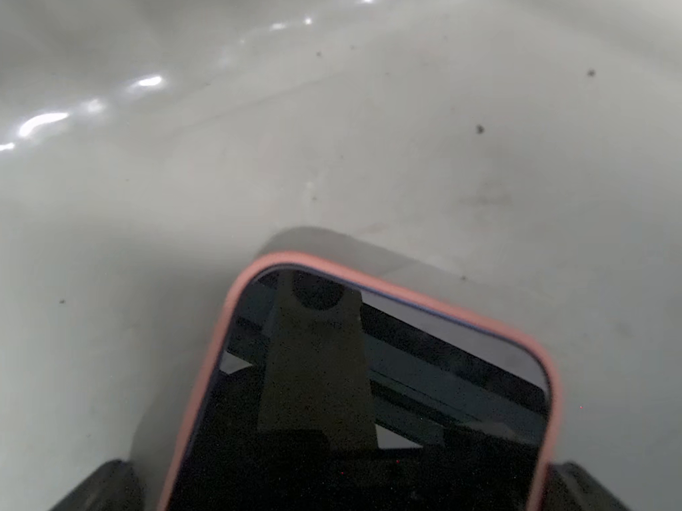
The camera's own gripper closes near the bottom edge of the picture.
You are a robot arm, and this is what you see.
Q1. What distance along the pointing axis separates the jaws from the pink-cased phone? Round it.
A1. The pink-cased phone: 2 cm.

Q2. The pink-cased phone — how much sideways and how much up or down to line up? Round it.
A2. Just 1 cm to the left and 4 cm up.

